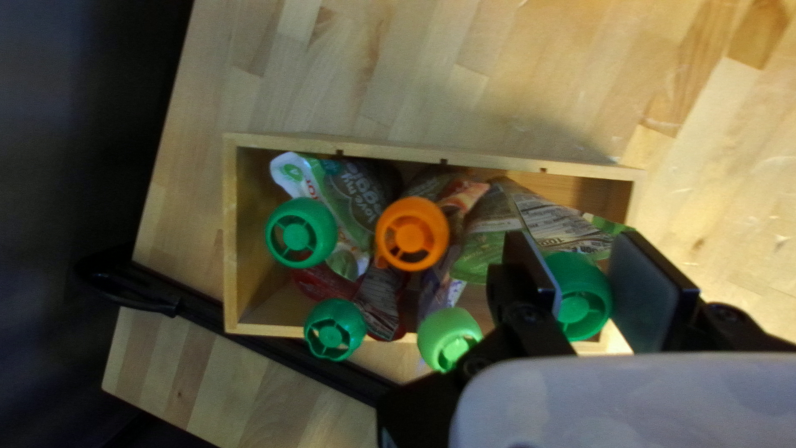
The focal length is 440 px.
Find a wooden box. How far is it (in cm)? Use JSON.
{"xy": [266, 307], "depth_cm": 30.4}
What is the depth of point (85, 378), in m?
0.63
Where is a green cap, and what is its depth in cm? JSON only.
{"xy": [302, 224], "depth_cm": 19.7}
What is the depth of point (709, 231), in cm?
32.5
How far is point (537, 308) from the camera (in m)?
0.12
